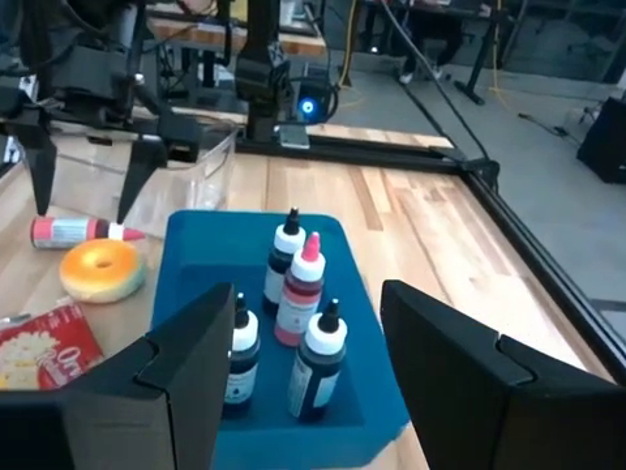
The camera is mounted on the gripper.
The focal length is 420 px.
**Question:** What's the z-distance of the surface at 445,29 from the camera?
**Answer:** 429.3cm

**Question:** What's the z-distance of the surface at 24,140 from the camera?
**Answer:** 32.6cm

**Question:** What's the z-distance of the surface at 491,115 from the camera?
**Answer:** 420.5cm

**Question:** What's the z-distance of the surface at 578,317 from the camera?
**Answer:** 49.7cm

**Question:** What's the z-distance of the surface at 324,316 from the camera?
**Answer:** 29.2cm

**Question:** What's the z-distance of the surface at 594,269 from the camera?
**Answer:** 225.0cm

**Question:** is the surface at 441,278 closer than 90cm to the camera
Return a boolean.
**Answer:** true

